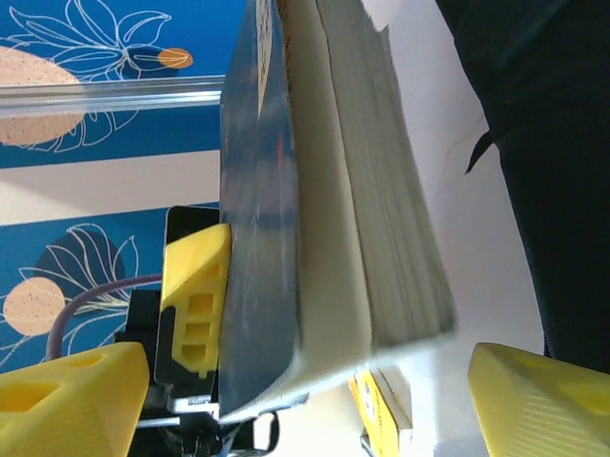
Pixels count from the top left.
Depth reading at the backpack @ (553, 144)? Tell me briefly. 179 millimeters from the camera.
Move the jaws to point at the backpack @ (553, 144): how far each way? Answer in a sentence. You'd go 118 millimeters right and 29 millimeters up.
